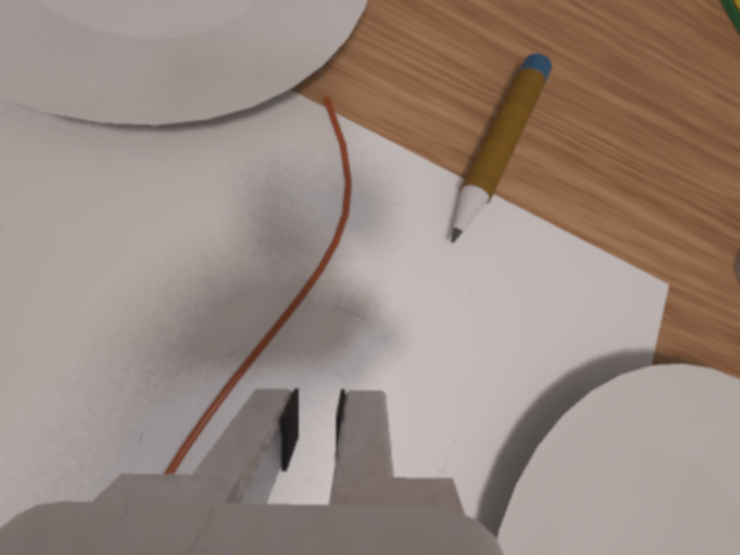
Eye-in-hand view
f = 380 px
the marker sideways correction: Right 9.1 centimeters
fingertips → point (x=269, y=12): 21.1 centimeters
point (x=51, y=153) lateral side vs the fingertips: Left
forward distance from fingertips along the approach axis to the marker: 10.5 centimeters
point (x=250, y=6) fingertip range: 21.8 centimeters
